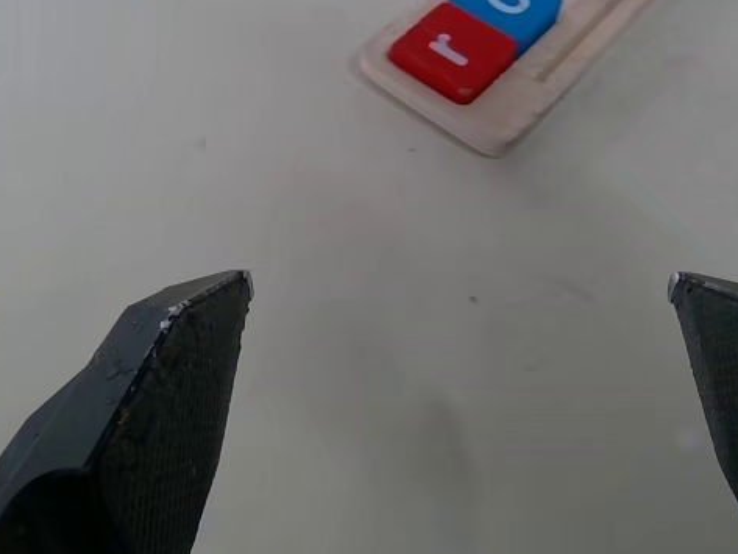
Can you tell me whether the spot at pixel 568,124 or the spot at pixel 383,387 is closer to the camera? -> the spot at pixel 383,387
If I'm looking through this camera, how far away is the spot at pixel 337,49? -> 19.3cm
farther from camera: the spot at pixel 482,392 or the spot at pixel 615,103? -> the spot at pixel 615,103
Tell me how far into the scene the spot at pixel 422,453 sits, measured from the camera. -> 13.2cm
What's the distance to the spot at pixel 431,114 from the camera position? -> 18.3cm
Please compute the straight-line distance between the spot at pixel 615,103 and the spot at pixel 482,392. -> 10.9cm
